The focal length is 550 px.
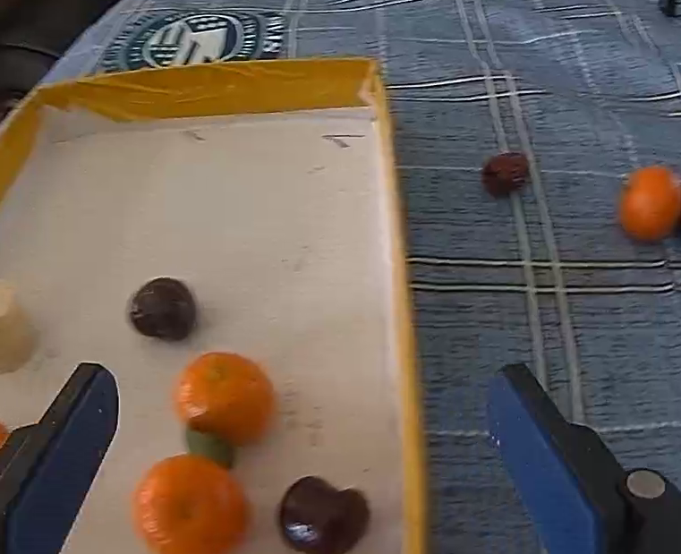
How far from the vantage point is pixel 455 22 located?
1.326 feet

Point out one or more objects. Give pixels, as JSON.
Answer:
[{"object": "yellow-rimmed tray", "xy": [393, 247]}]

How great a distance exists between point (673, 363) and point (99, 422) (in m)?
0.221

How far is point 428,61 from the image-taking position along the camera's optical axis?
35.8 centimetres

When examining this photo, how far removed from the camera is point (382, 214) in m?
0.271

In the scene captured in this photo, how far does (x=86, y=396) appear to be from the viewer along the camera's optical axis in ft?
0.311

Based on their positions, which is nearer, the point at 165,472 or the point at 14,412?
the point at 165,472

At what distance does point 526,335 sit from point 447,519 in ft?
0.285

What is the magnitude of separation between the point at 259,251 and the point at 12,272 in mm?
133

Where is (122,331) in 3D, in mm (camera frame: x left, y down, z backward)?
(96, 26, -230)

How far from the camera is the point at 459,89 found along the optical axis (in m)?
0.343

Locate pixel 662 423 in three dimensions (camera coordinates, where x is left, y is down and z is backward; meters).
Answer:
(-0.131, 0.062, -0.191)

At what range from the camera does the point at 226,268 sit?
9.99 inches

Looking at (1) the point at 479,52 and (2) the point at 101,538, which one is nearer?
(2) the point at 101,538

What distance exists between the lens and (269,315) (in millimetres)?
235

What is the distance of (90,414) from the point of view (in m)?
0.095

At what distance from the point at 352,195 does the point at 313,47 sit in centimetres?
16.4

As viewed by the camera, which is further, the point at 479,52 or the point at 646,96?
the point at 479,52
